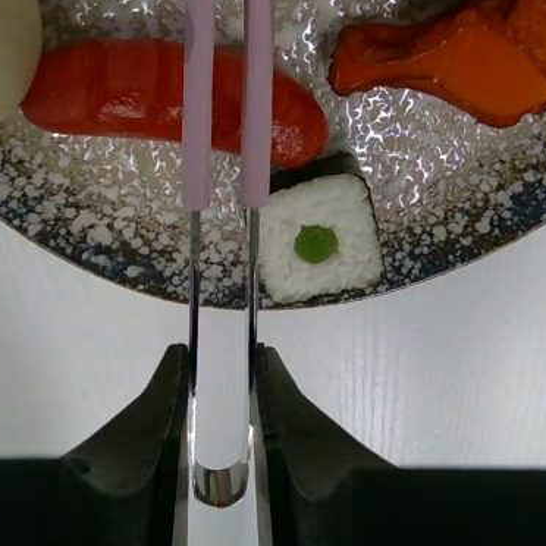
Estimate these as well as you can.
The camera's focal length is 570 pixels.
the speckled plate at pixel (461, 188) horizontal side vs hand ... right
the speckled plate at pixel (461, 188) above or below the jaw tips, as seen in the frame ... above
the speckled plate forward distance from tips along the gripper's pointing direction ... 2.8 inches
